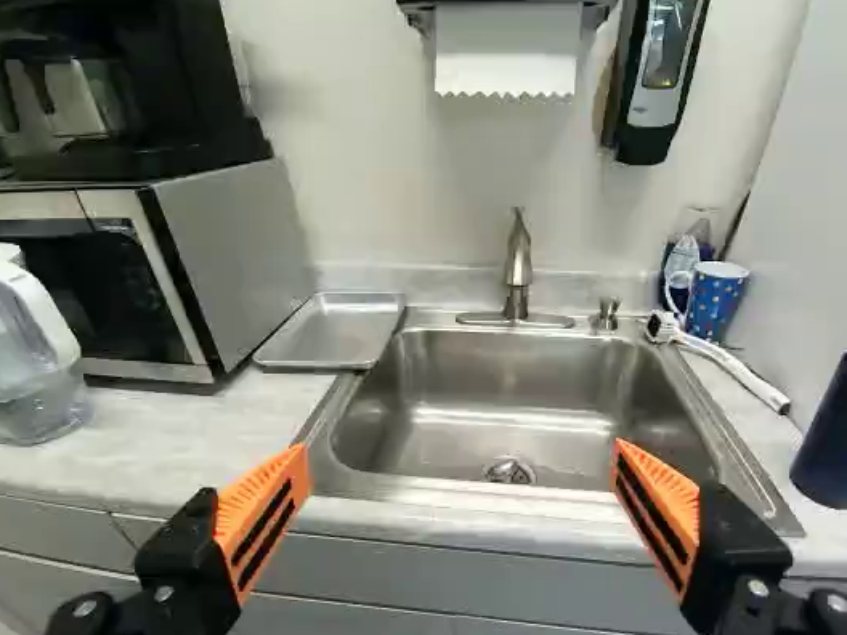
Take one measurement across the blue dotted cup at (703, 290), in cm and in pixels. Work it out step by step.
Real size: about 13.4 cm
Edge pixels: (690, 332), (713, 262)
Apparent size = sqrt((713 - 690)^2 + (332 - 262)^2) = 74 px
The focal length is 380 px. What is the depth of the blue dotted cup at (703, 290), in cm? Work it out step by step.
Distance from the camera = focal length * real size / apparent size = 380 * 13.4 / 74 = 68.8 cm
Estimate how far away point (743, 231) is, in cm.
71.8
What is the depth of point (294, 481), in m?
0.168
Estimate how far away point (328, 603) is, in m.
0.551
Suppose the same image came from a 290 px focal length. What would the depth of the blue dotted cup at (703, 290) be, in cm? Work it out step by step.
Distance from the camera = focal length * real size / apparent size = 290 * 13.4 / 74 = 52.5 cm
